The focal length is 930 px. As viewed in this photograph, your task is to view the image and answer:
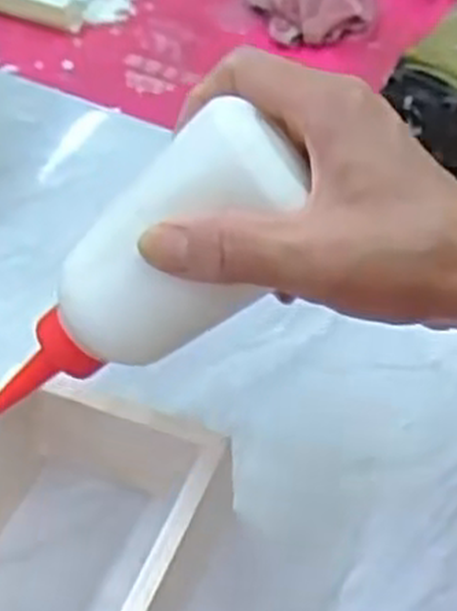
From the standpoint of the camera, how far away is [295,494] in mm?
419

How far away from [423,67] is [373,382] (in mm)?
202

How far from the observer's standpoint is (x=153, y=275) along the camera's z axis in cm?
32.7

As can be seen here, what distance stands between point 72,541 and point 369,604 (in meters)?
0.13

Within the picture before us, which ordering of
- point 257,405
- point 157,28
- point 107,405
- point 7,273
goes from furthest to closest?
1. point 157,28
2. point 7,273
3. point 257,405
4. point 107,405

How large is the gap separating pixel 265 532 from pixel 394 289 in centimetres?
15.1

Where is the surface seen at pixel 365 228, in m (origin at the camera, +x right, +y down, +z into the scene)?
(0.044, -0.024, 0.302)

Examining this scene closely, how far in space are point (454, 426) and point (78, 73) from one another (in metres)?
0.39

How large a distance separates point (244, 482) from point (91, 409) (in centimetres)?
8.1

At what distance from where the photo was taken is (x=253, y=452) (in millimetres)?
434

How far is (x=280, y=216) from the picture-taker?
30.7 centimetres

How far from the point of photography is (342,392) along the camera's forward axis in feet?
1.49

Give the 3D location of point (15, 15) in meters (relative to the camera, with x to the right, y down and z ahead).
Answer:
(-0.153, -0.208, 0.725)

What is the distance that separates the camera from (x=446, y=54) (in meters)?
0.56

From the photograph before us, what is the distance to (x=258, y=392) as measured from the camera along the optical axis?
45.7 cm

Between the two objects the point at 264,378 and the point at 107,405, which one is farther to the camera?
the point at 264,378

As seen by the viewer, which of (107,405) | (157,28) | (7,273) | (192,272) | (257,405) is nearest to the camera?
(192,272)

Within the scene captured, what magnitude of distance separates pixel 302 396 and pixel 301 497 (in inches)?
2.19

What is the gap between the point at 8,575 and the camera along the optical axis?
15.59 inches

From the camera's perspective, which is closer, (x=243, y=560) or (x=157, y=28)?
(x=243, y=560)

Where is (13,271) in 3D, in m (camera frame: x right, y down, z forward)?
(-0.116, -0.017, 0.521)

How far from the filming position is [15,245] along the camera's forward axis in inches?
21.03

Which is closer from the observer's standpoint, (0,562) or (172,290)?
(172,290)
